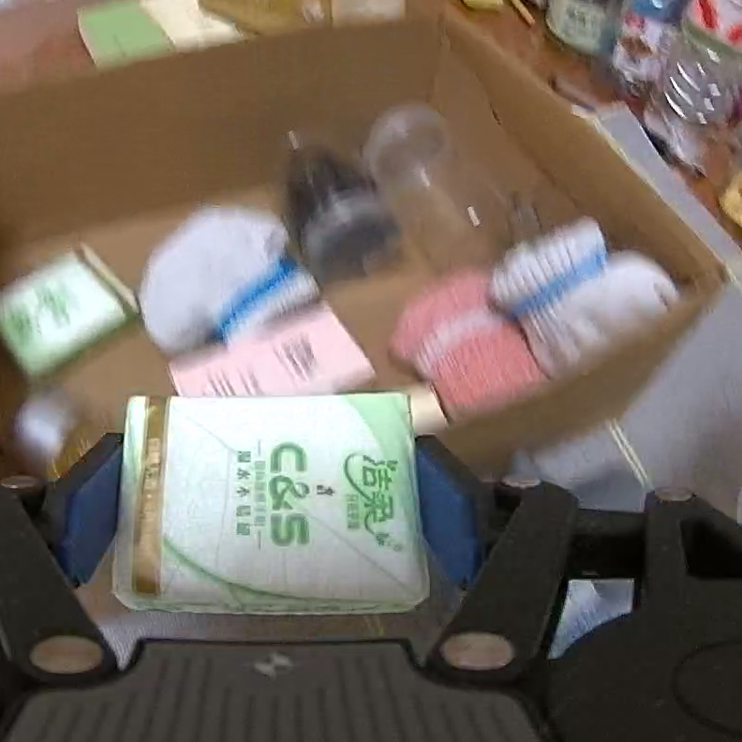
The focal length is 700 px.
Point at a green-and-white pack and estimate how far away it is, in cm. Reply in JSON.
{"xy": [251, 505], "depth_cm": 12.7}
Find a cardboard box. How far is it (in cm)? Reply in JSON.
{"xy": [100, 158], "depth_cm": 34.8}
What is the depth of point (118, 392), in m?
0.316
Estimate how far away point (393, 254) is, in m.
0.363
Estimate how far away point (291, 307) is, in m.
0.322
